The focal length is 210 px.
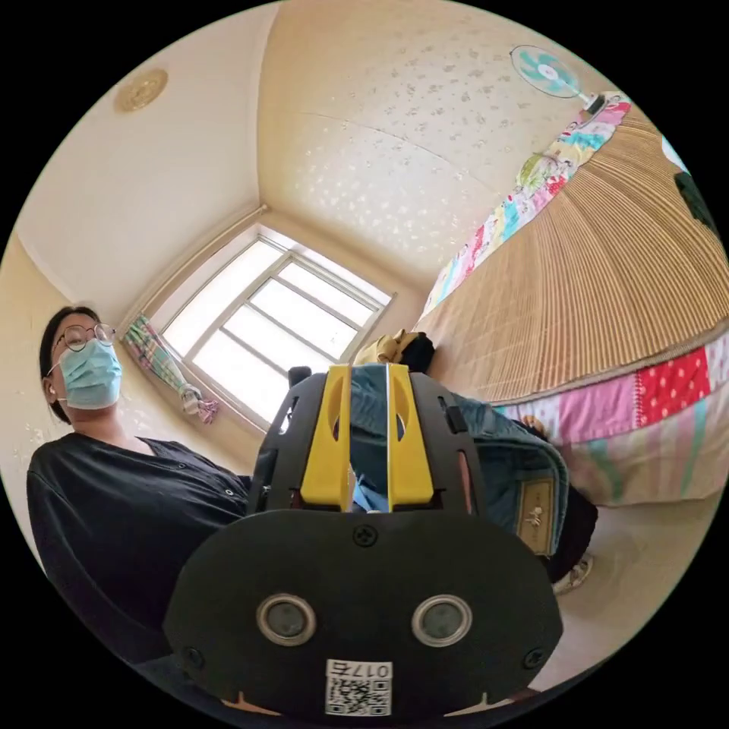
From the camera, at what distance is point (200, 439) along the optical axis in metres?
1.255

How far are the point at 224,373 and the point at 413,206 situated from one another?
2.184m

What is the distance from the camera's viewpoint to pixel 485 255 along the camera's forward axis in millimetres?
835

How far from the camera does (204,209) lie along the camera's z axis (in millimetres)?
1463

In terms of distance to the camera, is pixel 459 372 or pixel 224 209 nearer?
pixel 459 372

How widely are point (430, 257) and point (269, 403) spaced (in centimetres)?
193.9

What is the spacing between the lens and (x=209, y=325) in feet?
5.964

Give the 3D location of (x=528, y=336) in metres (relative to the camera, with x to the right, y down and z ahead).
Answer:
(0.326, -0.069, 0.342)

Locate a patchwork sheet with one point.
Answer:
[645,410]

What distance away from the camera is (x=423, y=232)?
1.540 meters

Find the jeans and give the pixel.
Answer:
(501, 471)

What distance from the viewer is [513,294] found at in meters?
0.466

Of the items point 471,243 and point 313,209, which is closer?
point 471,243

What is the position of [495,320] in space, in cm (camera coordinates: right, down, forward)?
(35.5, -13.7, 49.9)

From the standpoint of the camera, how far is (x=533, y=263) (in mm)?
431

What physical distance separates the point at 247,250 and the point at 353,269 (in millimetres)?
1379

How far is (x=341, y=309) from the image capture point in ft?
7.111

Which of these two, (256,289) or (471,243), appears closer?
(471,243)

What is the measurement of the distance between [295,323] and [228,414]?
3.456 ft
